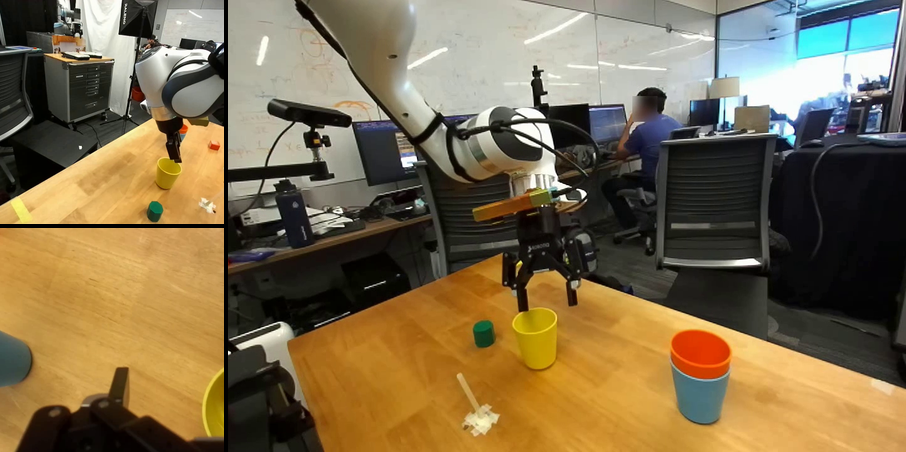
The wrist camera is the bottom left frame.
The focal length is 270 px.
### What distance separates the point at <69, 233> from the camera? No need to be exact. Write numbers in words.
thirty-five centimetres

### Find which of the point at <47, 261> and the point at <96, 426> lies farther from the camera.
the point at <47, 261>

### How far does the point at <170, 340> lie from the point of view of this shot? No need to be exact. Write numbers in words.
twenty-eight centimetres

